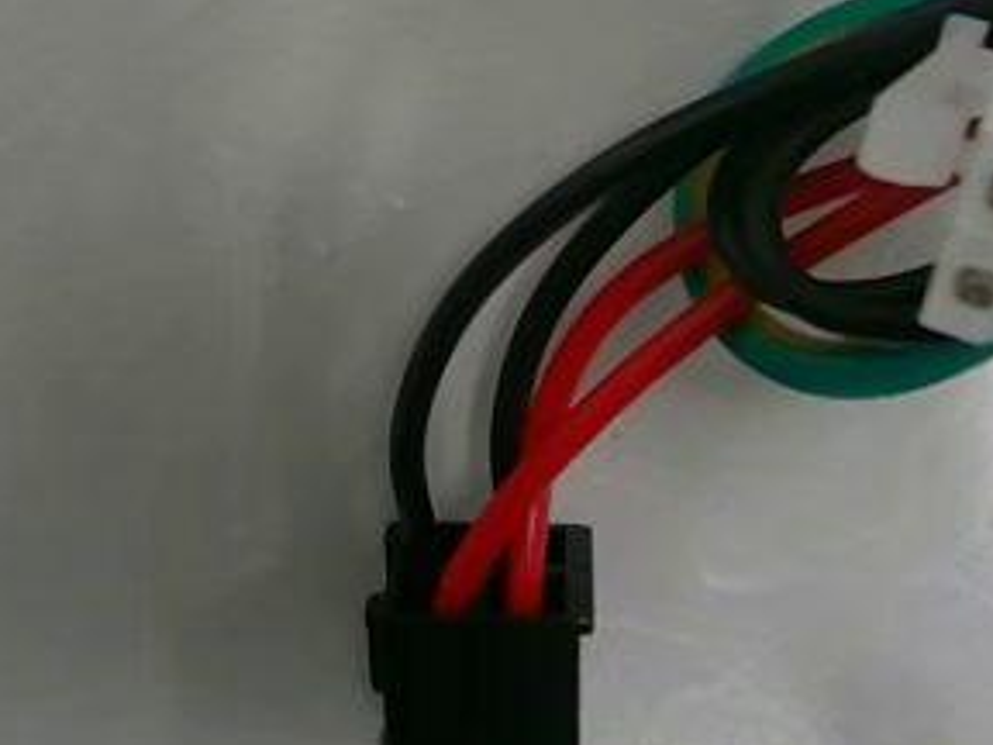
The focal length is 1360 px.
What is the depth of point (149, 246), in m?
0.087
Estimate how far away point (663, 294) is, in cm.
9.0
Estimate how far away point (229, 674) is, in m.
0.098
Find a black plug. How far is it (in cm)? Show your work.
Position in the image: (467, 726)
Endpoints: (384, 729), (577, 729)
Size in pixels = 577 - 384 = 193 px
Physical size ≈ 1.2 cm
Distance = focal length * physical size / size in pixels = 1360 * 1.2 / 193 = 8.5 cm
